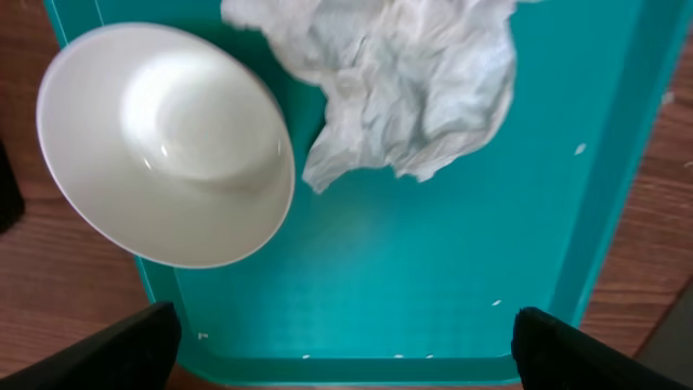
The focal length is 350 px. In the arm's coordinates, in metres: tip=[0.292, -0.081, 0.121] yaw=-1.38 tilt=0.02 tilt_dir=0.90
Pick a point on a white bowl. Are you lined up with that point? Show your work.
White bowl: at (165, 135)
Going straight down, the gripper lands at: (349, 171)
Error right in the picture ≈ -0.106 m
Error up in the picture ≈ 0.015 m
Picture right, in the arm's axes = (cos(yaw), sin(yaw)) = (cos(-1.38), sin(-1.38)) = (0.190, -0.982)
Picture up, in the arm's axes = (-sin(yaw), cos(yaw)) = (0.982, 0.190)
Move = error right × picture right + error up × picture up = -0.106 × (0.190, -0.982) + 0.015 × (0.982, 0.190) = (-0.005, 0.107) m
Goal = tip + move = (0.292, -0.081) + (-0.005, 0.107) = (0.287, 0.026) m
Distance to move = √((-0.005)² + 0.107²) = 0.107 m
Lined up (within 0.02 m)? 0.107 ≥ 0.02, so no
